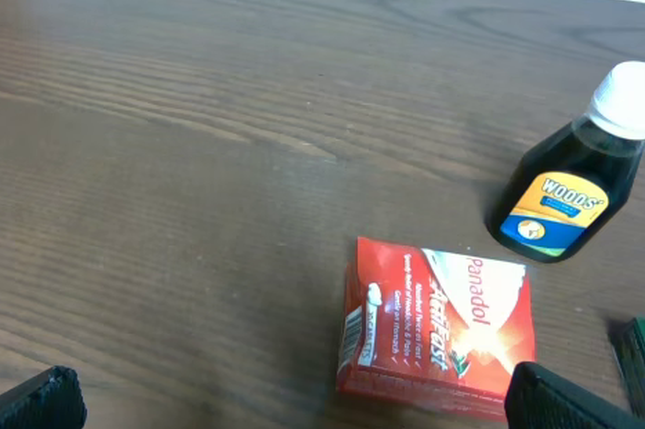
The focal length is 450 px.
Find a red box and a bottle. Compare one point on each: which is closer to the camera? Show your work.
Red box: pixel (438, 334), depth ≈ 19.4 cm
Bottle: pixel (566, 192), depth ≈ 22.1 cm
Compare the depths: 19.4 < 22.1
Closer to the camera: red box
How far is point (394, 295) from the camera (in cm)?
20.4
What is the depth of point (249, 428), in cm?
19.9
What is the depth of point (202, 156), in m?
0.30
